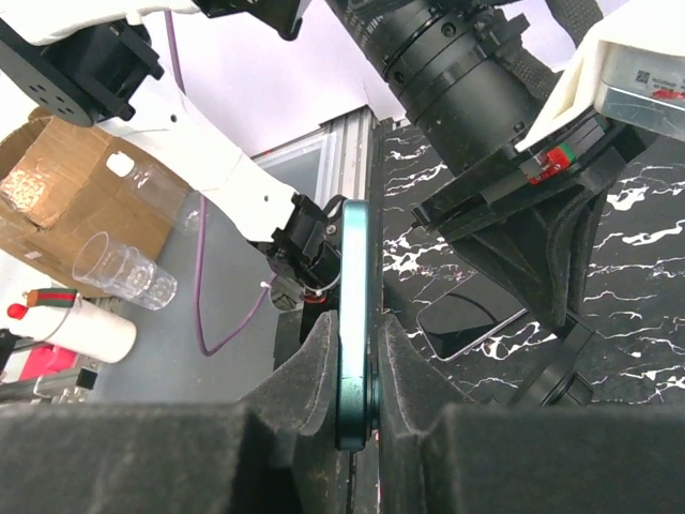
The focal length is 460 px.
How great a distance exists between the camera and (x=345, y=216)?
13.0cm

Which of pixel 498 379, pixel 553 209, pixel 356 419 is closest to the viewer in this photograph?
pixel 356 419

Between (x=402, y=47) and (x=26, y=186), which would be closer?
(x=402, y=47)

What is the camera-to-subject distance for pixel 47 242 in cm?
74.4

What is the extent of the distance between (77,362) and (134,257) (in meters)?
0.24

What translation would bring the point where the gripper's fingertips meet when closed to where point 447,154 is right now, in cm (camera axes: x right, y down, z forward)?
(4.2, -6.8, 6.1)

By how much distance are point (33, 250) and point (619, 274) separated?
2.776 ft

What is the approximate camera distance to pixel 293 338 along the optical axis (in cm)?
62.0

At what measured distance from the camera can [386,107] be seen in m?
0.78

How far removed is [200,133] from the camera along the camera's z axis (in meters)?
0.43

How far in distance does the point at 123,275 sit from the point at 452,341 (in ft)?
1.76

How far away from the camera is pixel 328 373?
0.314ft

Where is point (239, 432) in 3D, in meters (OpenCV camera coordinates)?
(-0.008, 0.014, 0.038)

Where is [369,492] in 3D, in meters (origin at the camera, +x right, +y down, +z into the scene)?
(0.029, 0.240, 0.468)

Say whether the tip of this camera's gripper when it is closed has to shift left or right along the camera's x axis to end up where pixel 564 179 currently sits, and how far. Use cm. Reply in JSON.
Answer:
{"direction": "right", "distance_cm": 7.5}

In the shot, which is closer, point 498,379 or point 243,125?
point 498,379

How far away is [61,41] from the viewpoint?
13.30 inches

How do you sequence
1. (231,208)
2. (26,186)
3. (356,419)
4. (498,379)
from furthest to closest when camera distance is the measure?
(26,186), (231,208), (498,379), (356,419)

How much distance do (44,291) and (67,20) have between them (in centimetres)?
49.9

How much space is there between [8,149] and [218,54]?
40.7 centimetres

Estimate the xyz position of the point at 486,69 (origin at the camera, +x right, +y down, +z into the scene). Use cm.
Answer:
(5.9, -7.7, 18.6)

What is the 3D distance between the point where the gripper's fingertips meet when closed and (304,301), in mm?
492

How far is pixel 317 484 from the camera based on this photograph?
6.6 centimetres

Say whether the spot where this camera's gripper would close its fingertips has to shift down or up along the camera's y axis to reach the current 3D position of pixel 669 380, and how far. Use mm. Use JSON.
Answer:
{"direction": "down", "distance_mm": 85}

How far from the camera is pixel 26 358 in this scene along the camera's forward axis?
93.8cm

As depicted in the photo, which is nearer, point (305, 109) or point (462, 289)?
point (462, 289)

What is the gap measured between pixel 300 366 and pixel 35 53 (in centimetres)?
34.8
